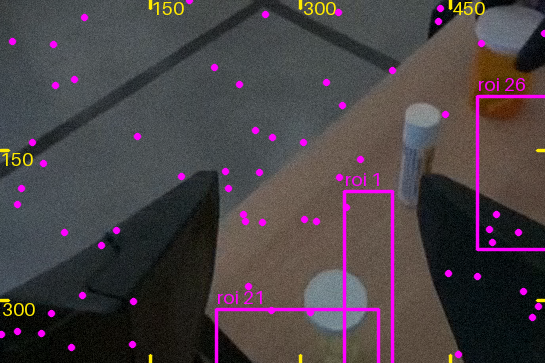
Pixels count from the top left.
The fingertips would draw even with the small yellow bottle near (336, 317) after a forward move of seventy-one millimetres.
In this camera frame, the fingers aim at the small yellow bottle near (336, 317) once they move down.
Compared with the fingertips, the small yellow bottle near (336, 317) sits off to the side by twelve millimetres right.
